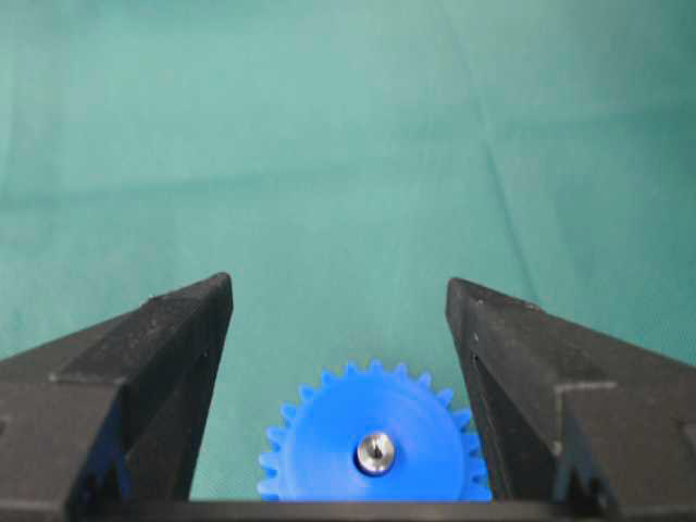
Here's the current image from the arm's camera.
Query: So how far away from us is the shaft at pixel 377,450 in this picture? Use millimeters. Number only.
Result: 226
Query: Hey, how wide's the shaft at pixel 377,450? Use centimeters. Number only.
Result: 1.3
